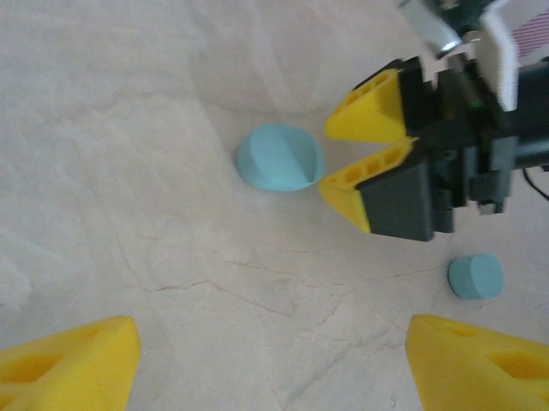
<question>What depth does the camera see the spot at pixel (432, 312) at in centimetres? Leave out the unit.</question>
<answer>29.1</answer>
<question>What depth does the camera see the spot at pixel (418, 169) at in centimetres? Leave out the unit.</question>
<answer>15.9</answer>
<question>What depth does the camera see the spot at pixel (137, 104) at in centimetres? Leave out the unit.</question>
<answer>19.6</answer>
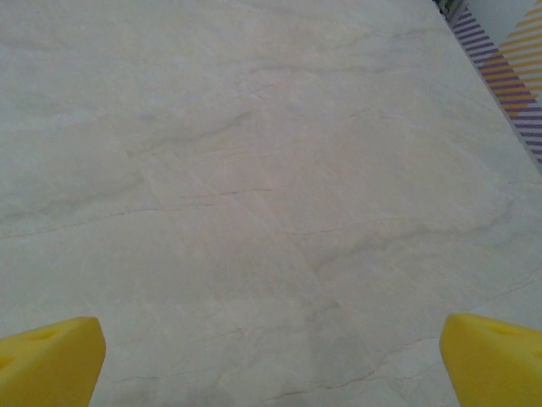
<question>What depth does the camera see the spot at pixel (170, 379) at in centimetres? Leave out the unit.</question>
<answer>15.6</answer>
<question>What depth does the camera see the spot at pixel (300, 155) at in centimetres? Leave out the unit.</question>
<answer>24.4</answer>
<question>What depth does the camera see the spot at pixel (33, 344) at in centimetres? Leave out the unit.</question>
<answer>7.3</answer>
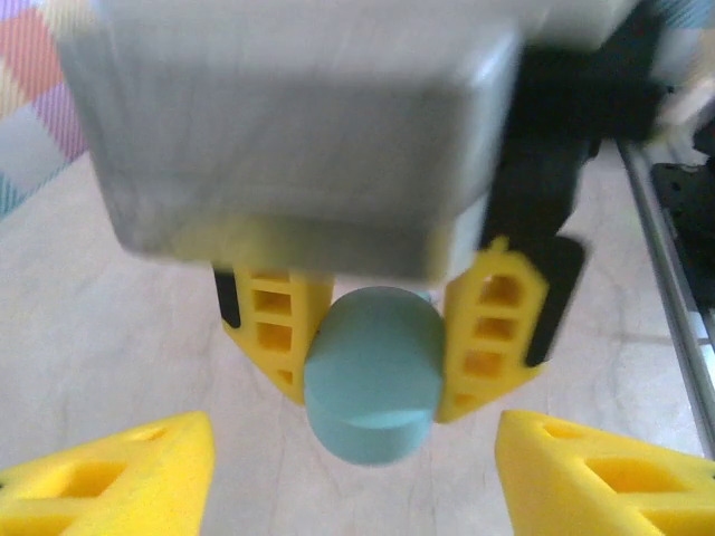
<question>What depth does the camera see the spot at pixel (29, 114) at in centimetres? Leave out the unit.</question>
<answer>56.8</answer>
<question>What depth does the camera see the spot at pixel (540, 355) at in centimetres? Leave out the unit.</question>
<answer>11.5</answer>
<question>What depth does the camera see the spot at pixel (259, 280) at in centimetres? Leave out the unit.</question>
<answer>11.7</answer>
